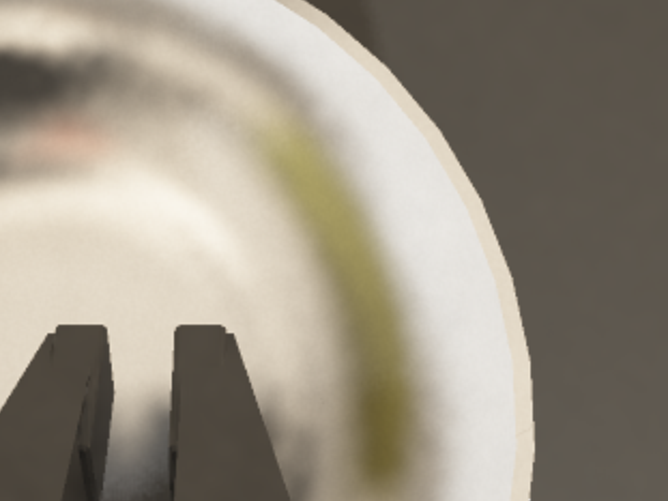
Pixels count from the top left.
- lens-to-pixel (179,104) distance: 6.3 in
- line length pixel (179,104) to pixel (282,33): 1.0 in
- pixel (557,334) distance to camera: 7.3 in
